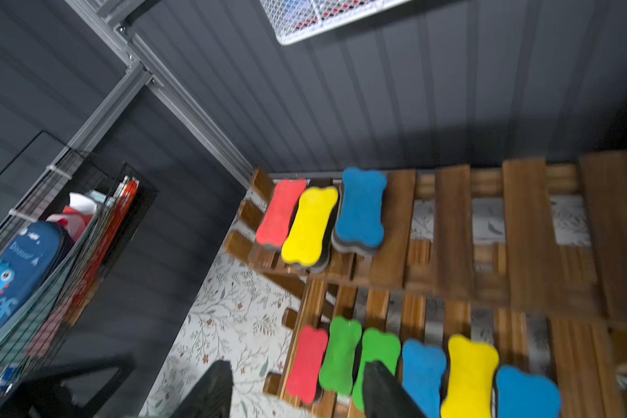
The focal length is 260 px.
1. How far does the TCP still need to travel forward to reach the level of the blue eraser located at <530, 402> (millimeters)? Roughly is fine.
63 millimetres
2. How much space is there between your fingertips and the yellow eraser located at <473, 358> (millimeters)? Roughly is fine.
213 millimetres
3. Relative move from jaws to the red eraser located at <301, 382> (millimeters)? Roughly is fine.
Right by 1 millimetre, down by 182 millimetres, forward by 121 millimetres
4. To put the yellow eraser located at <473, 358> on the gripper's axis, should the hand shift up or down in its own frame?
Down
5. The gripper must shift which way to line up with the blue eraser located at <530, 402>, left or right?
Right
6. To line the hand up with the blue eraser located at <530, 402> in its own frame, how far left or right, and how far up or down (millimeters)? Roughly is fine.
Right by 180 millimetres, down by 117 millimetres
